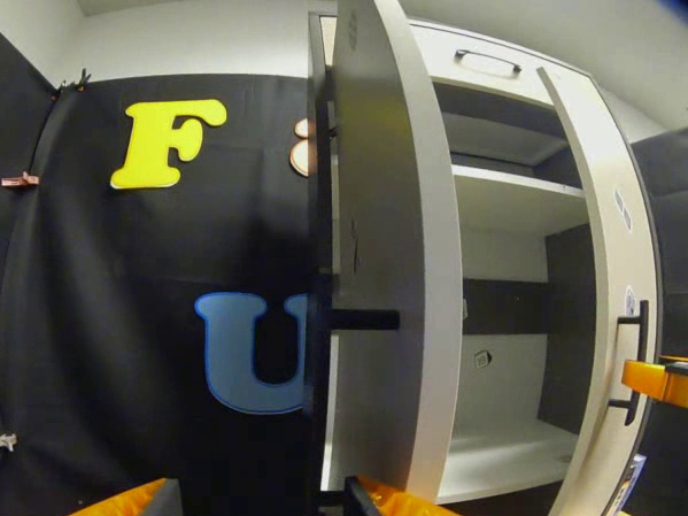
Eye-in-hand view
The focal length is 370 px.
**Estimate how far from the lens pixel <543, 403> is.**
It's roughly 26.3 in from the lens.

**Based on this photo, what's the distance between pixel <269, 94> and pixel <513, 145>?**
Estimated: 27.4 in.

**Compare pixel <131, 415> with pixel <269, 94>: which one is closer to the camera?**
The closer one is pixel <131, 415>.

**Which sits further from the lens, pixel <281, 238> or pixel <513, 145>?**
That's pixel <281, 238>.

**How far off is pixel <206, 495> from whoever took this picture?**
Estimated at 28.2 in.

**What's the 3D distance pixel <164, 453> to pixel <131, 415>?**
That's roughly 5.6 in.

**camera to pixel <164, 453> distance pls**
Roughly 28.2 in.

